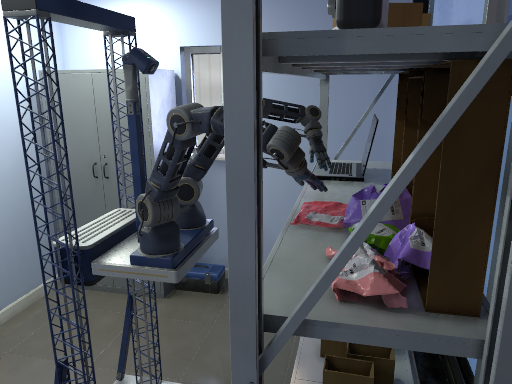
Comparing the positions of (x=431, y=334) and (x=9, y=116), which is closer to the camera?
(x=431, y=334)

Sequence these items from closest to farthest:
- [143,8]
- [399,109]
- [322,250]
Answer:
1. [322,250]
2. [399,109]
3. [143,8]

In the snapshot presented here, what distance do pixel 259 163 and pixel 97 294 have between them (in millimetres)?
3177

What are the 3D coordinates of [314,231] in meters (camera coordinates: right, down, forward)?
(0.178, 0.120, 1.260)

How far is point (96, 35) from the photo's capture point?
343.2 centimetres

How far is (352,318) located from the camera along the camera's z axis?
793 mm

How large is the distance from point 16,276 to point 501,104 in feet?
11.233

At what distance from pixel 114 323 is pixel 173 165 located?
7.163 ft

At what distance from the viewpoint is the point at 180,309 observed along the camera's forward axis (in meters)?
3.212

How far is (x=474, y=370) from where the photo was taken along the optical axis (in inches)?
57.73

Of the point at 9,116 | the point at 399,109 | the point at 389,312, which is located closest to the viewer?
the point at 389,312

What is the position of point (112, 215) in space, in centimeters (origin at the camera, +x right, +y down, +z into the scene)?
(-61.8, 10.1, 178.5)

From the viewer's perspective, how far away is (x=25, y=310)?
321.8 centimetres

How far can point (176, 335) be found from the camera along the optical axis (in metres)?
2.879

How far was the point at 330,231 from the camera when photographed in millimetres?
1259

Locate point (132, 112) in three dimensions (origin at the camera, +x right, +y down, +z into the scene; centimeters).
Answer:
(-44.7, -28.7, 149.9)

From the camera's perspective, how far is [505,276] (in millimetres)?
677

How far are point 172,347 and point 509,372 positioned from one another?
2.419 meters

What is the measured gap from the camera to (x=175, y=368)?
8.348 feet

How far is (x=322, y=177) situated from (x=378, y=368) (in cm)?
83.0

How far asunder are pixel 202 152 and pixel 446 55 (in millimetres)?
996

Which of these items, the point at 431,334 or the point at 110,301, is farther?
the point at 110,301

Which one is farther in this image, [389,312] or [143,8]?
[143,8]
